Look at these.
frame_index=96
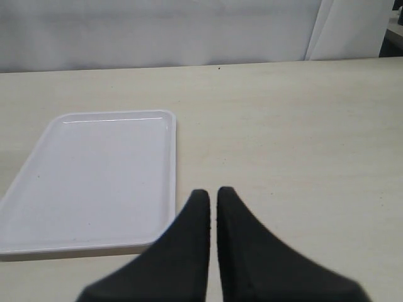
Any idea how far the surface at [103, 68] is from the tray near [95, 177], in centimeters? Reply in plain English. Around 37.6 cm.
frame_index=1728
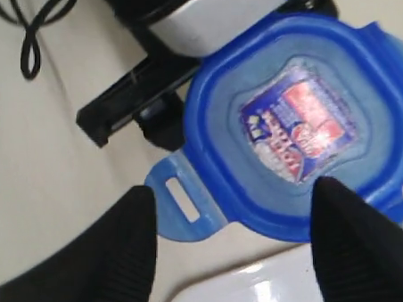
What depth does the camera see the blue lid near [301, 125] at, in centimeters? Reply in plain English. 17.4 cm or so.
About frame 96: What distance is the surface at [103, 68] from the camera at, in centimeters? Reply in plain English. Around 68.1 cm.
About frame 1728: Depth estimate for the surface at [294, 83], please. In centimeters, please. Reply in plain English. Roughly 17.3 cm from the viewpoint.
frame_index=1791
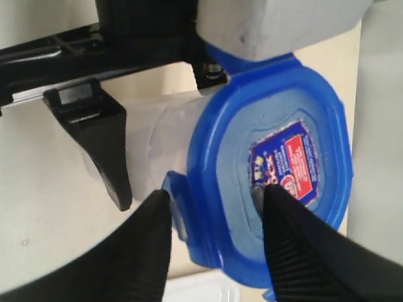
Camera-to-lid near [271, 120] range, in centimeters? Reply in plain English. Close to 12.3 cm.
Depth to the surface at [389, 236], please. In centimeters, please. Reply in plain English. Close to 45.6 cm.
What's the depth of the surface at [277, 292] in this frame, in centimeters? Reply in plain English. Somewhere near 10.4 cm.
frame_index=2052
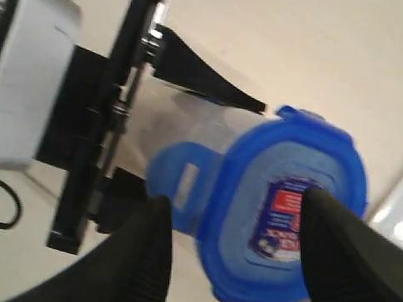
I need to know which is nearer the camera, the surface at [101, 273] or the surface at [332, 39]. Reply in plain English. Looks like the surface at [101, 273].
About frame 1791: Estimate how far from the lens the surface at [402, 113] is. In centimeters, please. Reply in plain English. 44.2 cm or so.
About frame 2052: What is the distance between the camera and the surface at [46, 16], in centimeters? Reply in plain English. It's roughly 16.5 cm from the lens.
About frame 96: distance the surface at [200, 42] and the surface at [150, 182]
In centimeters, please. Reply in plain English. I get 39.2 cm.
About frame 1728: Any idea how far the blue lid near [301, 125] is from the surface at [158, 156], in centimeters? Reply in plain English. Roughly 19.0 cm.
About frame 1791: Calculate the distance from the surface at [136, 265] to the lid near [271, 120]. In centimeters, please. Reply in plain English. I'd say 7.3 cm.
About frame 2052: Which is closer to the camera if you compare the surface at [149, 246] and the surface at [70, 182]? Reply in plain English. The surface at [149, 246], it seems.
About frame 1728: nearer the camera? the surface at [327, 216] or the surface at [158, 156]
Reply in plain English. The surface at [327, 216], it seems.
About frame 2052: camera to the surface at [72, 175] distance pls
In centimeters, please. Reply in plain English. It's about 21.9 cm away.
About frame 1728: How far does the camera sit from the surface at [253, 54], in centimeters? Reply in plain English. Roughly 17.4 cm.
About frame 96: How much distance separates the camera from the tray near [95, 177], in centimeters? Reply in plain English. About 37.4 cm from the camera.
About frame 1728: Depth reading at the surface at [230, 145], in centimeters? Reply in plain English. 17.8 cm.
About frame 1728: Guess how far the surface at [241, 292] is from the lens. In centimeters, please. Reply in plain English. It's roughly 35.9 cm from the lens.
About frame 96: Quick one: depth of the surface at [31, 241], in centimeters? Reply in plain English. 30.0 cm or so.
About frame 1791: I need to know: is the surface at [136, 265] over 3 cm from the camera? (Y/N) Y
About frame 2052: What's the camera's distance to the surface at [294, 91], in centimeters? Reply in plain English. I'd say 33.0 cm.
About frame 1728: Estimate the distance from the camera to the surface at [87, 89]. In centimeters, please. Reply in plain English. Close to 34.0 cm.
